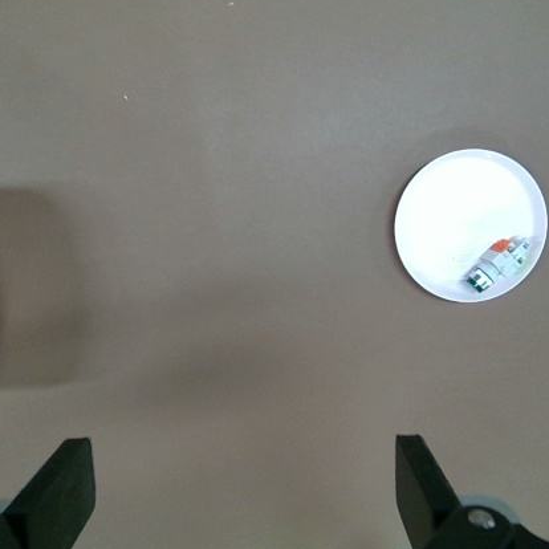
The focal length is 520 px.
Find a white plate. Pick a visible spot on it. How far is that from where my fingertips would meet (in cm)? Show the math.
Where the fingertips would meet: at (245, 446), depth: about 16.4 cm
White plate: at (471, 198), depth: about 62.4 cm
Ahead = object depth - fingertip depth = 62.4 - 16.4 = 46.0 cm
Right of the fingertips: about 24.5 cm
Down from the fingertips: about -13.4 cm
Distance = sqrt(ahead^2 + right^2 + down^2) = sqrt(46.0^2 + 24.5^2 + (-13.4)^2) = 53.8 cm
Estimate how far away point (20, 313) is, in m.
0.650
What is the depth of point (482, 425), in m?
0.665
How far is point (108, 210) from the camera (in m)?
0.633
